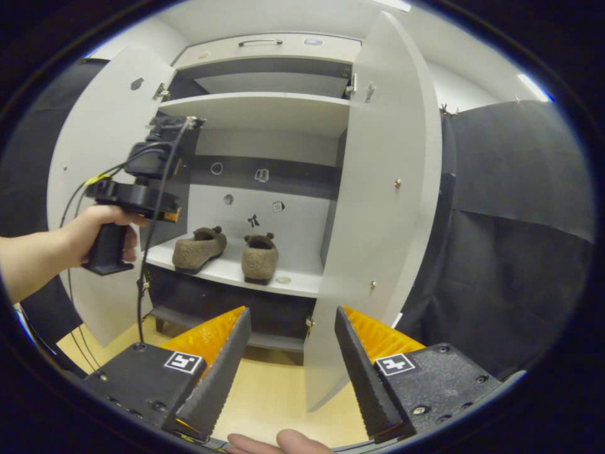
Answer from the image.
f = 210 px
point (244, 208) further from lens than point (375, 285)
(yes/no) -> Yes.
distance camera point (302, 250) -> ~67.5 centimeters.
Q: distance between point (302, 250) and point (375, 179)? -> ~50.5 centimeters.
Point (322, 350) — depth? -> ~26.9 centimeters.
